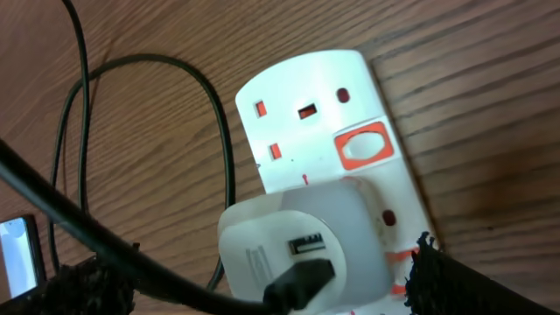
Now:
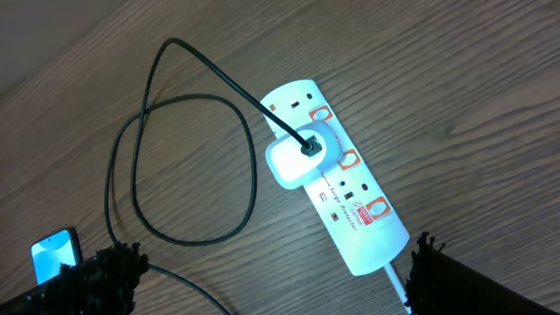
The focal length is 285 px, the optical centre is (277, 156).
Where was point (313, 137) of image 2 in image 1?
[317, 239]
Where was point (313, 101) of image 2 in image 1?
[351, 108]
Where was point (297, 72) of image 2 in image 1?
[334, 23]
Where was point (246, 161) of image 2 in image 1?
[220, 189]
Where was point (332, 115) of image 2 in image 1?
[391, 151]
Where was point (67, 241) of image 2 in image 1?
[24, 233]
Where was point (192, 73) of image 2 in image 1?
[153, 11]
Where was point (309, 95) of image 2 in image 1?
[342, 94]
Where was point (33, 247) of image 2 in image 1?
out of view
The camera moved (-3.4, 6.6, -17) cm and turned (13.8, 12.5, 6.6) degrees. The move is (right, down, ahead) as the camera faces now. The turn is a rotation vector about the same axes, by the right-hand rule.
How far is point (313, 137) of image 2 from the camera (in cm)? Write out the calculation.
Same point in image 1: (317, 239)
Lens distortion: small
With the camera's turn undone = (317, 239) rotated by (-13.8, -12.5, -6.6) degrees = (270, 317)
Disparity in y = 317 - 137 = 180 px
Pixels from centre = 317 - 156 = 161 px
Depth = (focal length · move down - pixels from centre · move ahead) / disparity = (285 · 6.6 - 161 · (-17)) / 180 = (1881 - (-2737)) / 180 = 4618 / 180 = 25.7 cm
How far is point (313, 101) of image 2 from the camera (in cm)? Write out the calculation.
Same point in image 1: (351, 108)
Lens distortion: small
With the camera's turn undone = (351, 108) rotated by (-13.8, -12.5, -6.6) degrees = (285, 173)
Disparity in y = 173 - 101 = 72 px
Pixels from centre = 173 - 156 = 17 px
Depth = (focal length · move down - pixels from centre · move ahead) / disparity = (285 · 6.6 - 17 · (-17)) / 72 = (1881 - (-289)) / 72 = 2170 / 72 = 30.1 cm
